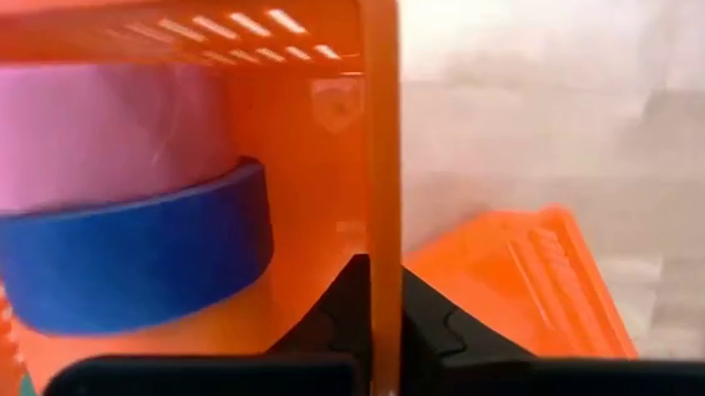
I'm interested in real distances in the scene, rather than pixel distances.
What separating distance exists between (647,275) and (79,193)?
11.18 inches

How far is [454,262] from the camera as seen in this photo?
0.223 metres

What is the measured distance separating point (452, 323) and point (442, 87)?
159mm

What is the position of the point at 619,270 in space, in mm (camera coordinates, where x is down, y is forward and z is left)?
(43, 238, -155)

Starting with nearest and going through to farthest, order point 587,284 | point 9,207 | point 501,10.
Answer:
point 9,207
point 501,10
point 587,284

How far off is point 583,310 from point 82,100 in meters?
0.257

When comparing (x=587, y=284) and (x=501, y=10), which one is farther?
(x=587, y=284)

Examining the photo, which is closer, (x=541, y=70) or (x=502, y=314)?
(x=541, y=70)

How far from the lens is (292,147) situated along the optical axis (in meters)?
0.161

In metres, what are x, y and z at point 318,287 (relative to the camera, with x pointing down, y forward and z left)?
(0.039, 0.175, 0.015)

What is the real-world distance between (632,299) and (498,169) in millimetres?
120

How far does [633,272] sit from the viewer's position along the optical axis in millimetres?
239

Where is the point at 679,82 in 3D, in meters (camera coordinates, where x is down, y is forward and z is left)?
(-0.060, 0.215, -0.169)

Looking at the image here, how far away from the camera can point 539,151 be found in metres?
0.217

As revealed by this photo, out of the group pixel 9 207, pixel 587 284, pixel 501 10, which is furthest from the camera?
pixel 587 284

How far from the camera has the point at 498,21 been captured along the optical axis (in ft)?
0.655

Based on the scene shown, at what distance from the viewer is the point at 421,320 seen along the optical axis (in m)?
0.069

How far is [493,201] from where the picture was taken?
0.725 feet

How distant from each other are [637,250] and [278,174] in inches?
8.31

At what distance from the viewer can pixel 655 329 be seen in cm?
25.0

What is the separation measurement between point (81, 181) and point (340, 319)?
0.074 metres

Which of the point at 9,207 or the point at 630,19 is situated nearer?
the point at 9,207

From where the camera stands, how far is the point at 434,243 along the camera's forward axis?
22.3 centimetres
